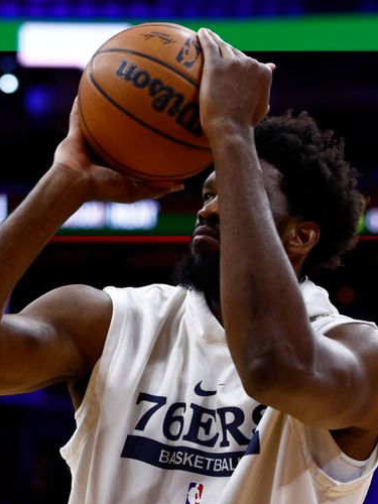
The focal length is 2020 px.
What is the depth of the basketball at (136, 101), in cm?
414.1
